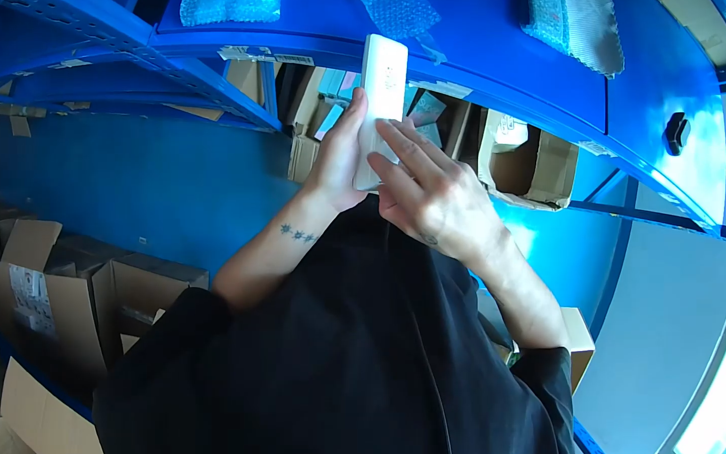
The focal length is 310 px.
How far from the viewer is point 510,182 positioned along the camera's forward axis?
4.187 ft

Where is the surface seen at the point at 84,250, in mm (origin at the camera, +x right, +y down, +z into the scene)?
(-1298, 112, 1019)

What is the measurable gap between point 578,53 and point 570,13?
0.062 m

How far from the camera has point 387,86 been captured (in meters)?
0.283

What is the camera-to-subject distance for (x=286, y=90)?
1.205 metres

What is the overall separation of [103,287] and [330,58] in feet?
5.007

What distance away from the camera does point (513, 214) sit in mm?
1433

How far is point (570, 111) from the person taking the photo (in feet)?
1.117

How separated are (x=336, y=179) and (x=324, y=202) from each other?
3.0cm

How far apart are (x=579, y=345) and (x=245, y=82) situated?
1.464 m

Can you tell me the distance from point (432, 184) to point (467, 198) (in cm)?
3.1

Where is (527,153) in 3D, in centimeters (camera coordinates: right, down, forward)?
(72.9, -31.9, 119.9)

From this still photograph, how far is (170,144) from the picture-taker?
1.262 m

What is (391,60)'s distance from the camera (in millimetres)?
280

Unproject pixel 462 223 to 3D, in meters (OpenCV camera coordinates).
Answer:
(0.082, -0.003, 0.246)

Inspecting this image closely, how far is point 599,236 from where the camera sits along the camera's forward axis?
4.969ft

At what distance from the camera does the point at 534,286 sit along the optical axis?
11.39 inches

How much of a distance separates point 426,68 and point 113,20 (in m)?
0.396
